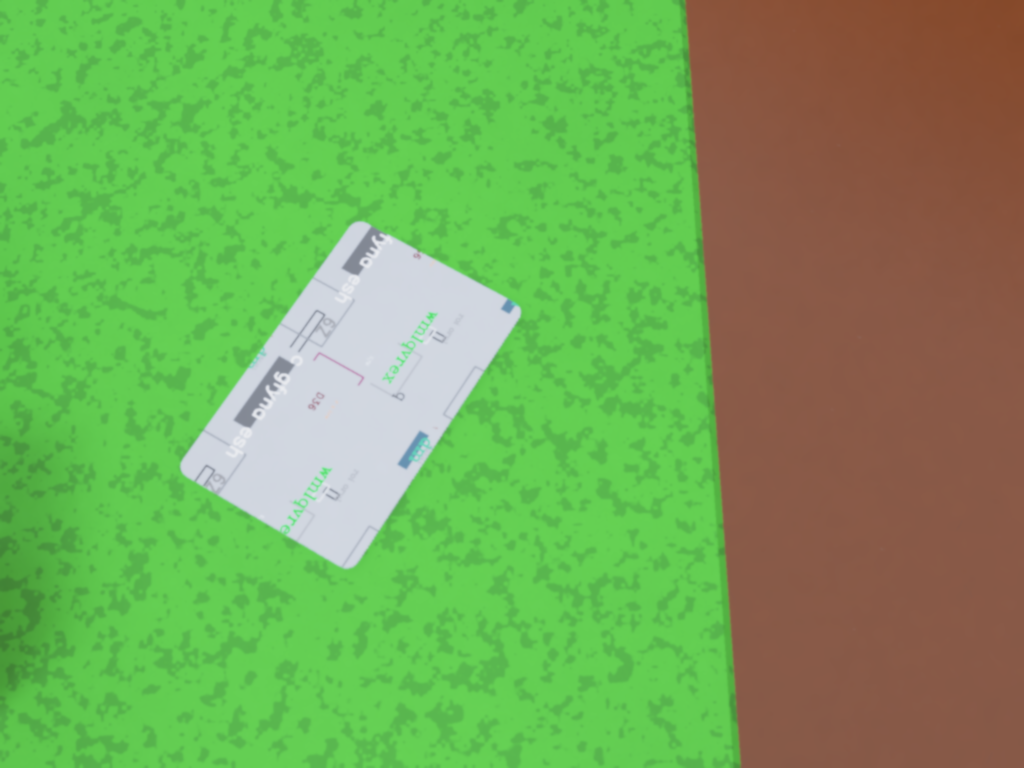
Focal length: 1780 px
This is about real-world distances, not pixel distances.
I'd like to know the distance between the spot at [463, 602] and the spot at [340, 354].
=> 7.6 centimeters
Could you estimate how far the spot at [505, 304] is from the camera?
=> 48.0 centimeters
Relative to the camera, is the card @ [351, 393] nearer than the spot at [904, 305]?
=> yes
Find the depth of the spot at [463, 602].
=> 44.8 centimeters
